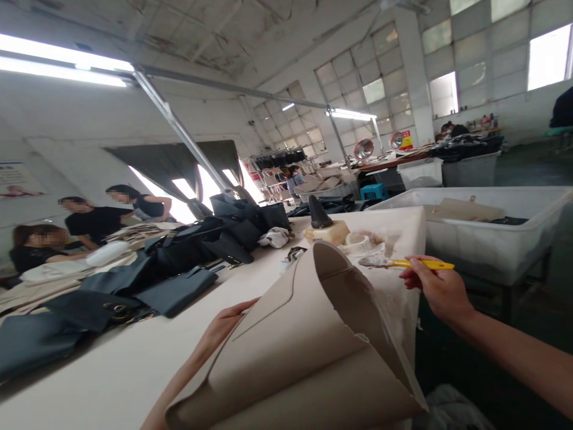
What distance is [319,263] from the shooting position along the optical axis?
1.326ft

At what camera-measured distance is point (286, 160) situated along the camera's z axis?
25.391 ft

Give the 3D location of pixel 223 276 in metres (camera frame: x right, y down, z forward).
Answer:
(-0.209, 0.281, 0.701)

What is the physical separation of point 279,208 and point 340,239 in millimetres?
481

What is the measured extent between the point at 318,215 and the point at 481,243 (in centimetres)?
62.4

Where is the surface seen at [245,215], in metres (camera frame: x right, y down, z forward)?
(-0.170, 0.006, 0.880)

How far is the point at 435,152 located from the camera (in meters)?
2.494

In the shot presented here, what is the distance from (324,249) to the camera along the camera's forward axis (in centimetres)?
40.5

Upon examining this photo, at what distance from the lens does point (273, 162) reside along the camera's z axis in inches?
283.02

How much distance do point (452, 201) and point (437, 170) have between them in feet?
5.169

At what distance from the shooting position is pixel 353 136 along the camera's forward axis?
24.719 ft

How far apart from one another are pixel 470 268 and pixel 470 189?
1.964 ft

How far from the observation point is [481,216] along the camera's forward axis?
80.0 cm

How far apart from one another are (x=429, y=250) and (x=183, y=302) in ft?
3.367

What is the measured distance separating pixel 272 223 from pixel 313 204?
1.329 feet

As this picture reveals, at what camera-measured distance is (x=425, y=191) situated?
3.773 ft

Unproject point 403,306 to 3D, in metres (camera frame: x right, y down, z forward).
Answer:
(0.212, 0.222, 0.311)

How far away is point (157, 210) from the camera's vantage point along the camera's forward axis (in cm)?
258.0
